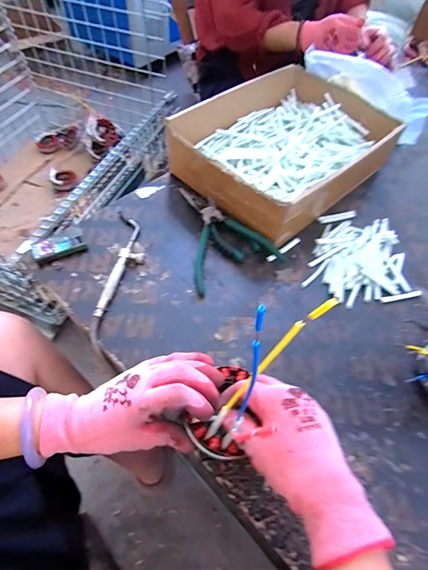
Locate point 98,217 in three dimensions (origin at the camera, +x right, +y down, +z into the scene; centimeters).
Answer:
(-16.9, -9.9, 48.6)

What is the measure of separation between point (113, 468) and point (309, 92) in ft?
3.06

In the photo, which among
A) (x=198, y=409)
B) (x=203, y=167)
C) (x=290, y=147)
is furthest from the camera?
(x=290, y=147)

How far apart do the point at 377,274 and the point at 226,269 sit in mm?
209

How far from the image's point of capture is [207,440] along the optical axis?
312 mm

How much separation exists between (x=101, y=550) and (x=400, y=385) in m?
0.71

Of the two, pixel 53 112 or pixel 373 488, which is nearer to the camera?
pixel 373 488

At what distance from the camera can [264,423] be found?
26.5 cm

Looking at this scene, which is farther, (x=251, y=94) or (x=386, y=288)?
(x=251, y=94)

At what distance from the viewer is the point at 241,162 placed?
1.784ft

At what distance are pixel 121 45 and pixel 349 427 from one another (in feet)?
3.87

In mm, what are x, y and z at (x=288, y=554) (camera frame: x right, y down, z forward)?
(65, 237, 291)

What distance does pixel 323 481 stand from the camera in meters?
0.22

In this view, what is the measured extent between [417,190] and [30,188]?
3.854ft

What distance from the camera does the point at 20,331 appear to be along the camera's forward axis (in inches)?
16.28

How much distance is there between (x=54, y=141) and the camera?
125.5cm

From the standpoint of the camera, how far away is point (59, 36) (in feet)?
3.56

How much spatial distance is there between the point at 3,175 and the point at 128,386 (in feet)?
3.86

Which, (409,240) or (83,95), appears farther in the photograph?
(83,95)

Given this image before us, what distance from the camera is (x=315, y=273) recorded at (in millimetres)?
459

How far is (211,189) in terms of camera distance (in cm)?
49.0

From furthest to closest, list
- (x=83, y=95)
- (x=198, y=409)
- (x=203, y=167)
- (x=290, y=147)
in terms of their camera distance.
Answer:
(x=83, y=95) → (x=290, y=147) → (x=203, y=167) → (x=198, y=409)

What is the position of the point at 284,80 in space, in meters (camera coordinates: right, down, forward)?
(0.130, -0.376, 0.608)
